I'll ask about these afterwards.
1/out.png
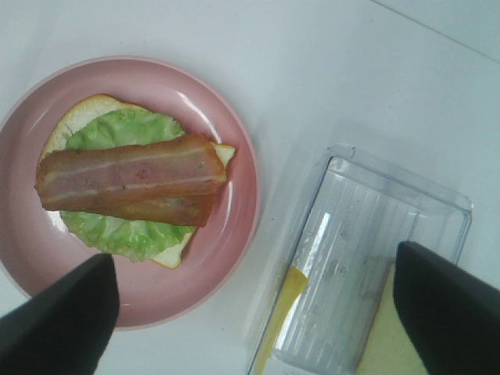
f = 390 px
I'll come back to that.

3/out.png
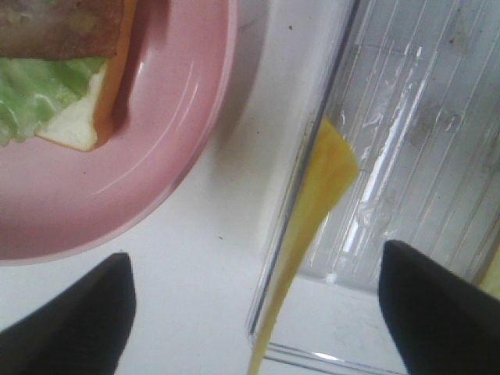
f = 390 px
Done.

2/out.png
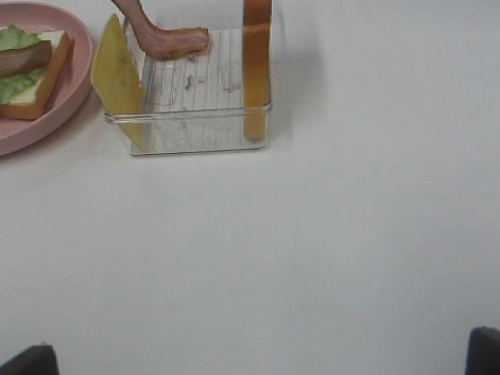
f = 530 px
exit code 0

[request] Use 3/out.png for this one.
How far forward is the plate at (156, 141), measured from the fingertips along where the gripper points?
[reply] 6.2 centimeters.
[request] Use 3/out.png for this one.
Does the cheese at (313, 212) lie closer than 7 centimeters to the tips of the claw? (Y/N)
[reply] Y.
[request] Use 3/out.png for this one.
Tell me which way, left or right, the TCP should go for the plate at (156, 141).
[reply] Left.
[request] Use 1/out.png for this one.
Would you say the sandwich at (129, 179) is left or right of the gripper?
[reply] Left.
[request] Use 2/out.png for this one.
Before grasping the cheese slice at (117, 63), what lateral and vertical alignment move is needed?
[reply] Left by 10.4 centimeters; up by 4.8 centimeters.
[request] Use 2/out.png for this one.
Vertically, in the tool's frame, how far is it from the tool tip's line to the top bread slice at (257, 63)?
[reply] Up by 5.1 centimeters.
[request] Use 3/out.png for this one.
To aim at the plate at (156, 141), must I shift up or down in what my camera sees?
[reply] Up.
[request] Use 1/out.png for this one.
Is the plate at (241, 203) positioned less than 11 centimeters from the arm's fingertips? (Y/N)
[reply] N.
